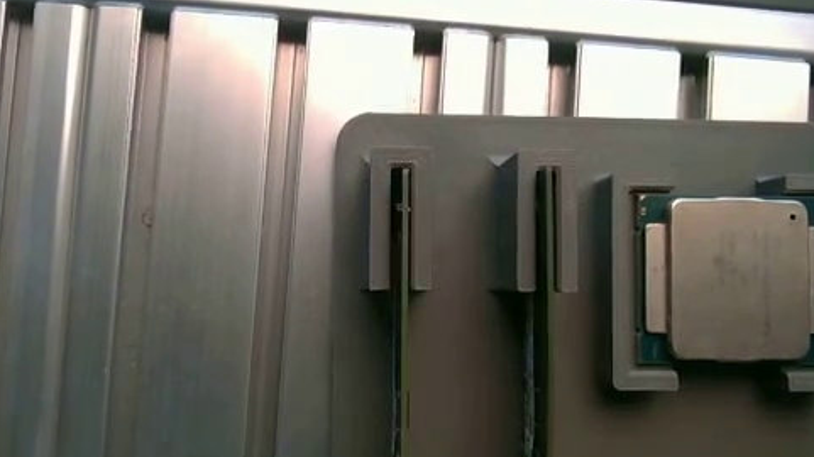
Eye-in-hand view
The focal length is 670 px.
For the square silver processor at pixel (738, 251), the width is 3.8 cm.
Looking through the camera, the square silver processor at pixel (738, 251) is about 17.3 cm away.
